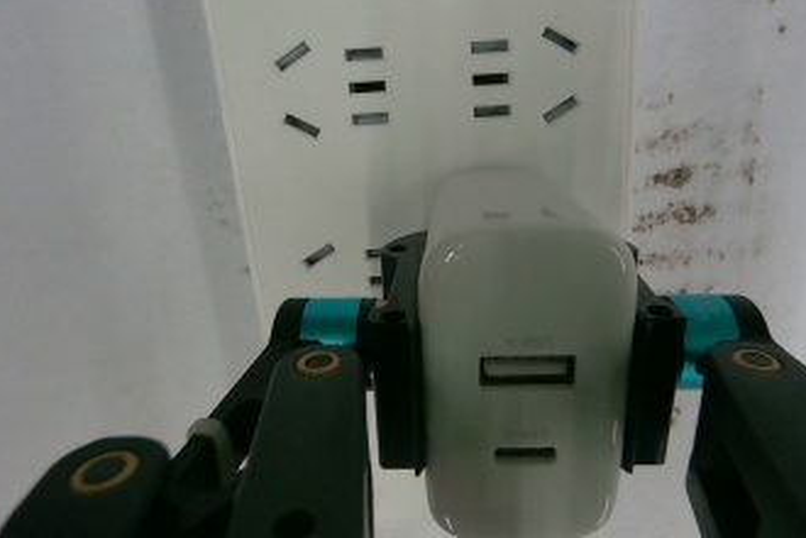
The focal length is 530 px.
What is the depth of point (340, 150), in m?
0.111
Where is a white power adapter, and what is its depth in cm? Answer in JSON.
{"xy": [526, 297], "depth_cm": 7.3}
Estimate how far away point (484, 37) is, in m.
0.105
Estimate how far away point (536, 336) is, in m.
0.075
